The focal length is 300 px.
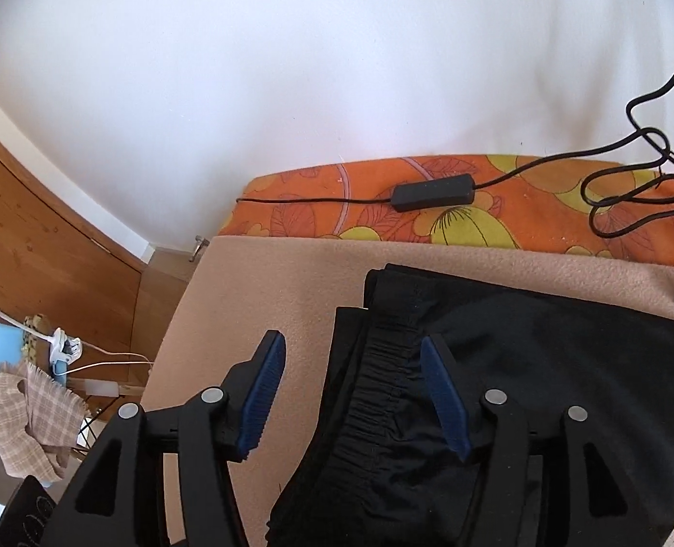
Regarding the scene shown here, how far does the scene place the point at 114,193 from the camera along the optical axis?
2.508 feet

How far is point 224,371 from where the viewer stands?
0.243 meters

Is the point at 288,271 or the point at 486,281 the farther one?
the point at 288,271

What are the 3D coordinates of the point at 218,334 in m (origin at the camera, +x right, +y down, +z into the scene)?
(-0.115, 0.060, 0.271)

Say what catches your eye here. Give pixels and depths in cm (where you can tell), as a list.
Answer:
- black pants (516, 392)
- peach fleece blanket (262, 287): 27.4 cm
- orange floral sheet (494, 208): 20.0 cm
- elastic waistband (387, 392): 15.9 cm

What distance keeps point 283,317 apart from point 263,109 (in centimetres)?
20.0

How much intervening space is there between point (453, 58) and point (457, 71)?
11 mm

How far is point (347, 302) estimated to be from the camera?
22.0 cm

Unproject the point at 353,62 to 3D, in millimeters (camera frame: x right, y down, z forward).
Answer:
(11, -158, 185)

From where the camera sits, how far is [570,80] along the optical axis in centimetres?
12.0

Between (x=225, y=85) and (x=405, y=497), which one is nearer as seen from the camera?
(x=405, y=497)

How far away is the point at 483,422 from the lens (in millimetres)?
68

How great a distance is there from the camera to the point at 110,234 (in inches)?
46.58

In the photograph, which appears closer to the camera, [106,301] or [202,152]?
[202,152]

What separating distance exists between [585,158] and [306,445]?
0.307 meters

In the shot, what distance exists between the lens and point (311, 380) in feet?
0.657

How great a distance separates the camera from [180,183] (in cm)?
49.7

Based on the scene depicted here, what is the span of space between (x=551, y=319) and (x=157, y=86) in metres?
0.420
